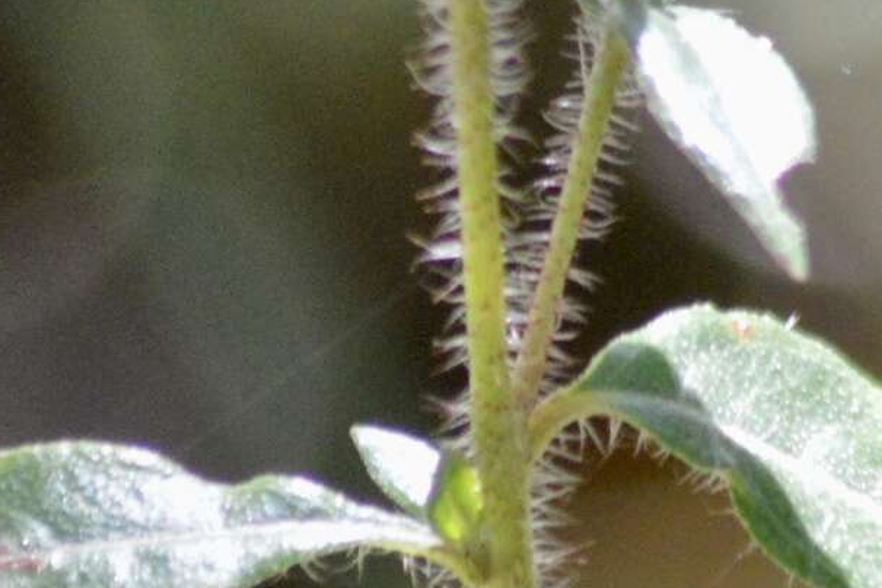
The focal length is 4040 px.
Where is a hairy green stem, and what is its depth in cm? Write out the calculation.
Position in the image: (570, 213)
Edge pixels: (522, 407), (615, 31)
Size in the image = √((615 − 522)² + (407 − 31)²) = 387 px
True size ≈ 1.8 cm
Depth = focal length × true size ÷ size in the image = 4040 × 1.8 ÷ 387 = 18.8 cm
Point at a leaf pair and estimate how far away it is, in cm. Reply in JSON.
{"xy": [656, 380], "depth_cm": 19.6}
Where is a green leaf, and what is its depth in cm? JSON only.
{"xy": [66, 544], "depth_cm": 18.8}
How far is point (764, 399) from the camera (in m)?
0.196
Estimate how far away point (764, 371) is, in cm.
19.6
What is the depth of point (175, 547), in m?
0.189
